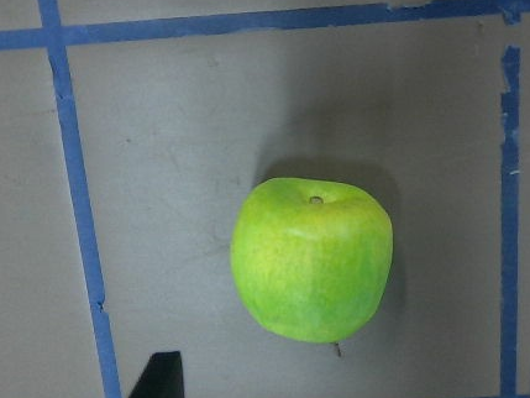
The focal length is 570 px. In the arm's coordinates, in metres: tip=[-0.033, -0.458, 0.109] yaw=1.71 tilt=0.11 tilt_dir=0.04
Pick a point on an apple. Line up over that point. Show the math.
Apple: at (310, 256)
Spot straight below the gripper: (340, 243)
Error right in the picture: about -0.013 m
Error up in the picture: about -0.005 m
Picture right, in the arm's axes = (cos(yaw), sin(yaw)) = (cos(1.71), sin(1.71)) = (-0.139, 0.990)
Picture up, in the arm's axes = (-sin(yaw), cos(yaw)) = (-0.990, -0.139)
Move = error right * picture right + error up * picture up = -0.013 * (-0.139, 0.990) + (-0.005) * (-0.990, -0.139) = (0.007, -0.012) m
Target = tip + move = (-0.033, -0.458) + (0.007, -0.012) = (-0.026, -0.470) m
Distance to move = sqrt(0.007^2 + (-0.012)^2) = 0.014 m
Lined up before the move (within 0.02 m)? 0.014 < 0.02, so yes
